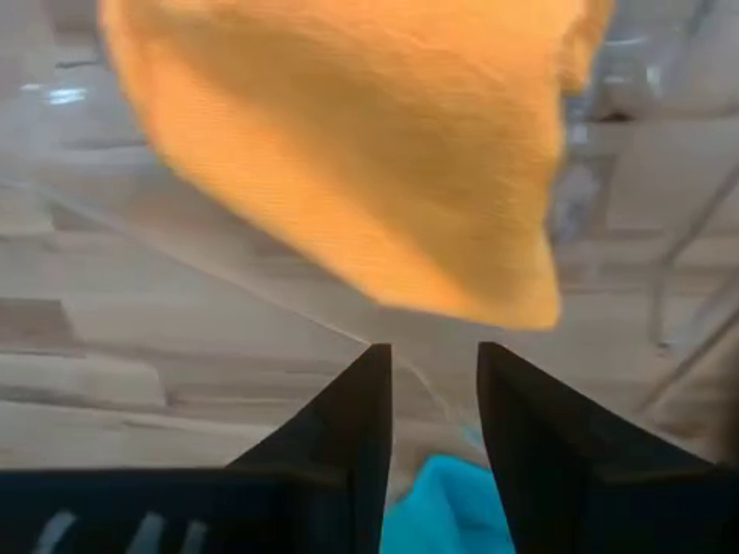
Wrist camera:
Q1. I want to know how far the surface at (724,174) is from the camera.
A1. about 18.9 cm

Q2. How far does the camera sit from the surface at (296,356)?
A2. about 28.7 cm

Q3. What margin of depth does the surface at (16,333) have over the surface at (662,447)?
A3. about 27.8 cm

